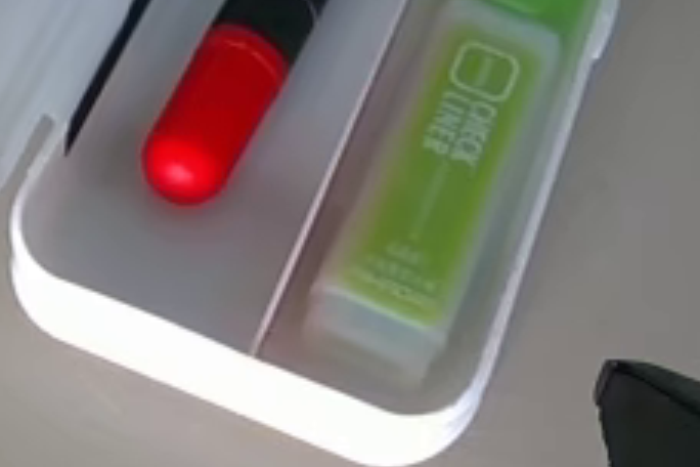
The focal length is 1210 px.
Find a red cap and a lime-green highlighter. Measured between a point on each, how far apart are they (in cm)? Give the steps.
Red cap: at (234, 72), depth ≈ 22.1 cm
Lime-green highlighter: at (394, 284), depth ≈ 20.7 cm
Gap across the image ≈ 4.7 cm
Depth gap = 22.1 − 20.7 = 1.4 cm
Total distance = √(gap across the image² + depth gap²) = √(4.7² + 1.4²) = 4.9 cm
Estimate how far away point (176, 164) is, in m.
0.216
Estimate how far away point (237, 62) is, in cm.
22.2
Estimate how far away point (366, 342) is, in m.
0.208
